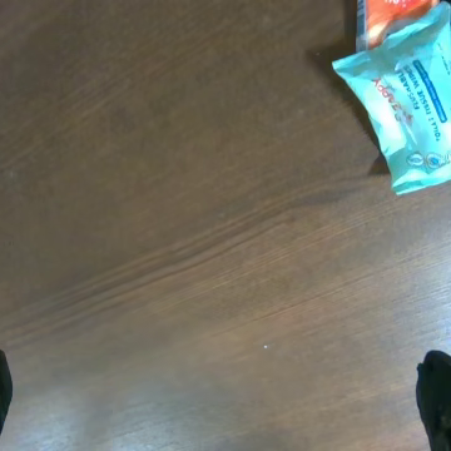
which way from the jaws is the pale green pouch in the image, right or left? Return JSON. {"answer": "right"}
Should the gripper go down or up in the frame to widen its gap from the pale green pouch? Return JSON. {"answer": "down"}
